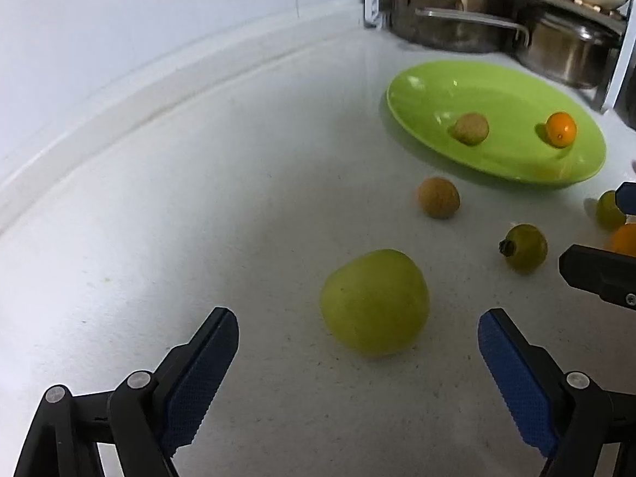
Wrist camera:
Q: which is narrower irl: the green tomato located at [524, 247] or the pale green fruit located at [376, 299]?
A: green tomato
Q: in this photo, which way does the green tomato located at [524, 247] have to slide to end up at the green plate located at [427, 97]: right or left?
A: left
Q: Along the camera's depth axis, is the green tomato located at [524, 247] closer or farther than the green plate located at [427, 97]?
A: closer
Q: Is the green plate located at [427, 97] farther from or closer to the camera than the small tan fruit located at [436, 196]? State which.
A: farther
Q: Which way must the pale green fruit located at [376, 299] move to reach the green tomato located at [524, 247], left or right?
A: right
